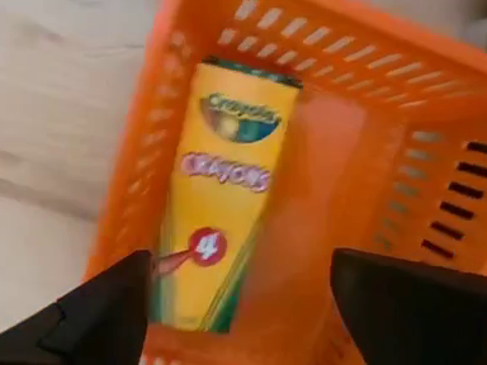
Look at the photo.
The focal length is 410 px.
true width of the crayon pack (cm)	3.3
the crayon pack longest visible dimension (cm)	9.3
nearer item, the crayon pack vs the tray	crayon pack
